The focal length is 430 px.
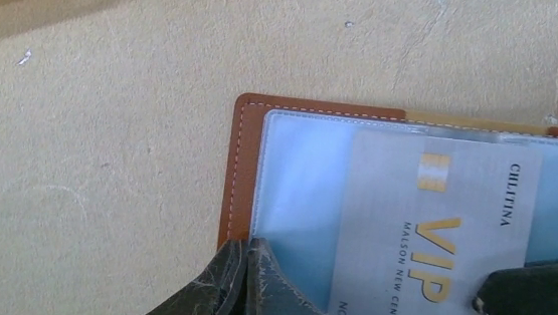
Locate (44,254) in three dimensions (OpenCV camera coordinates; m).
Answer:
(-0.087, 0.036, 0.155)

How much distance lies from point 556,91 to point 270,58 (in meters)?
0.102

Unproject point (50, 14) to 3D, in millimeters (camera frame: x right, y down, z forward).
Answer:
(-82, -52, 155)

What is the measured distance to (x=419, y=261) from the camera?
0.143m

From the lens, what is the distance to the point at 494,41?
0.155 m

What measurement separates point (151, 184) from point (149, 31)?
0.179 ft

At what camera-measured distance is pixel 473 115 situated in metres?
0.155

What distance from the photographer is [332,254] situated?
0.479ft

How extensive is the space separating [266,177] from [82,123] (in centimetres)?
7.0

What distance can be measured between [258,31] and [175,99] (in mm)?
38

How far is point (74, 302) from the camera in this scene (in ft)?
0.510

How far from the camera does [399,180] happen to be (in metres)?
0.143

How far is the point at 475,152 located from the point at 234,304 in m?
0.097

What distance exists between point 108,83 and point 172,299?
9.5 centimetres

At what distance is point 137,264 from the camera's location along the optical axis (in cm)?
15.6

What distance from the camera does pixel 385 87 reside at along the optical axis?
155mm

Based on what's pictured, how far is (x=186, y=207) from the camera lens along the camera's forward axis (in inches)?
6.12

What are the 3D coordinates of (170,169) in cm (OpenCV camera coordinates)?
(-3.9, 0.4, 15.5)
